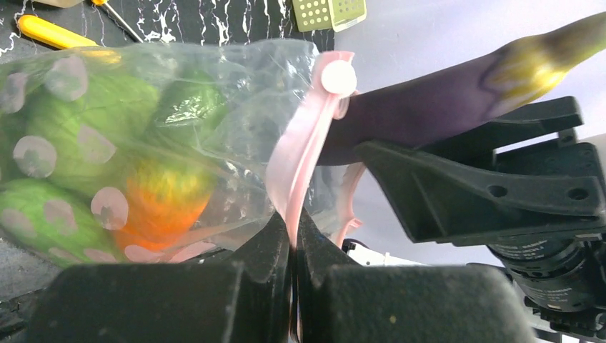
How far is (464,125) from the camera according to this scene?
15.4cm

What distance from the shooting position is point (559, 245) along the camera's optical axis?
0.621 ft

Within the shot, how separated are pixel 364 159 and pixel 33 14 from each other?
31.8 centimetres

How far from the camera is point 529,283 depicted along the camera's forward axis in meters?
0.22

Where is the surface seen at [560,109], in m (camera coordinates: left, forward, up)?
(-0.160, 0.186, 0.039)

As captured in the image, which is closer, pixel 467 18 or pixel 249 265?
pixel 249 265

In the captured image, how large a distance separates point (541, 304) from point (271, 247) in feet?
0.84

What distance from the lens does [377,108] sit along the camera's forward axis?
176 mm

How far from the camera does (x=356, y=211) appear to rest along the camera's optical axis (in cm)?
87.5

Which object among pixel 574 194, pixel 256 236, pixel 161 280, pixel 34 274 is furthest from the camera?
pixel 34 274

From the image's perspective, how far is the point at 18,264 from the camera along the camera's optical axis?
0.903 ft

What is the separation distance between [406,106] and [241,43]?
0.41m

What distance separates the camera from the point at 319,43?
0.73 m

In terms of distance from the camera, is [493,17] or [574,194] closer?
[574,194]

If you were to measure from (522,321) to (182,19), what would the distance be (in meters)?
0.47

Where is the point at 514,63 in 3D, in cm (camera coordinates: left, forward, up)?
(-9.2, 12.9, 4.7)

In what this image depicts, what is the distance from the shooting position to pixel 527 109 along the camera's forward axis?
0.20 m

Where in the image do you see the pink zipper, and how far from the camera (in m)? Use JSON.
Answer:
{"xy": [303, 164], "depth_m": 0.116}
